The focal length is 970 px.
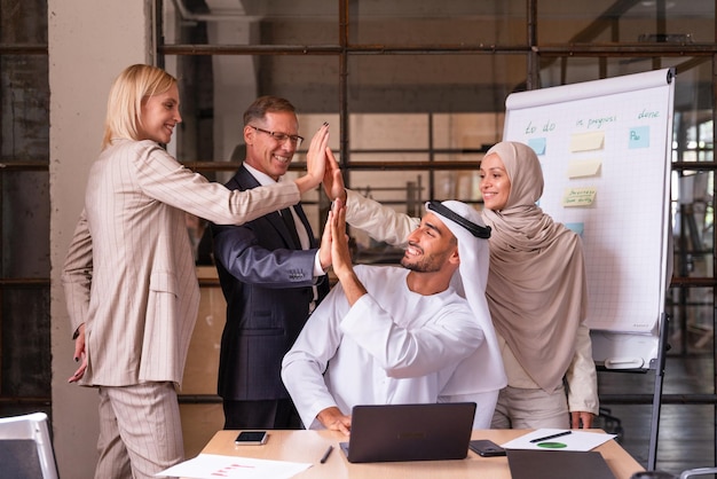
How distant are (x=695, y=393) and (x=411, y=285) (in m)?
1.91

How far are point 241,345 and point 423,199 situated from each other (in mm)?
1321

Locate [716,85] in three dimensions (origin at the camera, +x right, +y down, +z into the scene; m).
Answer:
(1.53, -0.66, 4.13)

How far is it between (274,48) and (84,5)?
79 centimetres

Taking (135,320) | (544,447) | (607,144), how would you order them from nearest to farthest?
(544,447) → (135,320) → (607,144)

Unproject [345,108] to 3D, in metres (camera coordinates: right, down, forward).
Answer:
(-0.06, -0.56, 4.11)

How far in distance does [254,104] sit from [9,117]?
55.3 inches

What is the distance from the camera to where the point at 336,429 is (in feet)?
8.39

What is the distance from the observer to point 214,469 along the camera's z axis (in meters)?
2.07

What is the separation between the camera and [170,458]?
9.60ft

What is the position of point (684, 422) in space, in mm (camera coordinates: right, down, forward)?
(1449, 812, 4305)

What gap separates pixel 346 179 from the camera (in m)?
4.09

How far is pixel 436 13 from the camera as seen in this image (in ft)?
13.6

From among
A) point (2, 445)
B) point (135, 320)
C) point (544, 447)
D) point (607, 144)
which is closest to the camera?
point (2, 445)

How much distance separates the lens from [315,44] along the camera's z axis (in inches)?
162

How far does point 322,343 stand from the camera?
287 cm

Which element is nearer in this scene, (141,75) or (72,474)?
(141,75)

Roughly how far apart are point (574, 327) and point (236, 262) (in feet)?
3.67

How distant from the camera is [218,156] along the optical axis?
13.4ft

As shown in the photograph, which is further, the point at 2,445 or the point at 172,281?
the point at 172,281

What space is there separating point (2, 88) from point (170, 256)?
63.6 inches

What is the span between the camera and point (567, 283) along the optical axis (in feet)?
10.4

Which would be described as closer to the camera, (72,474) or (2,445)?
(2,445)
